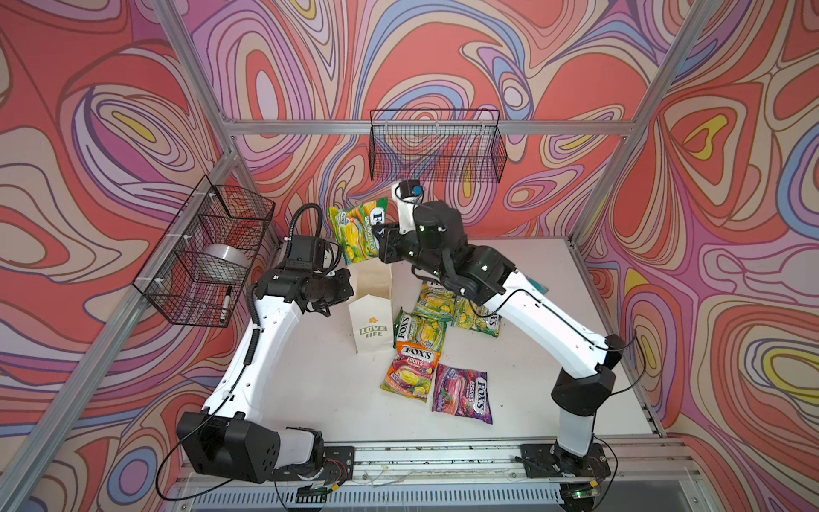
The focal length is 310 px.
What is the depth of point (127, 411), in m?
0.614
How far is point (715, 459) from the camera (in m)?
0.700
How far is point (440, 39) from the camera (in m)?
0.789
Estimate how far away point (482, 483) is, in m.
0.727
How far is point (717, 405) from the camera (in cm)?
68.7
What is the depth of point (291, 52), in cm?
80.1
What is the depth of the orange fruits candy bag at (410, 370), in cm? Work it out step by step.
True size: about 13.4 cm
Opposite edges: (403, 394), (418, 346)
Size in the image = sqrt((418 - 403)^2 + (394 - 346)^2) = 50 px
Depth = focal length * true size / size in the image = 310 * 13.4 / 50 = 83.1 cm
